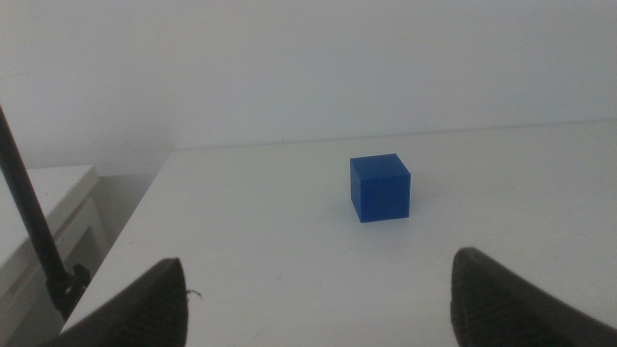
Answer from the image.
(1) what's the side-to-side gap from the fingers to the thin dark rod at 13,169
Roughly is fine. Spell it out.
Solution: Eleven inches left.
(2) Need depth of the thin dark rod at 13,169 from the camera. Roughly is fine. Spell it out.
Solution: Sixteen inches.
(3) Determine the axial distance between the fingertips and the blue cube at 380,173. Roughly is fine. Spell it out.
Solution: Twelve inches.
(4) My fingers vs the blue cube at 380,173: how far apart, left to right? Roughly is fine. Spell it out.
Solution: Three inches right.
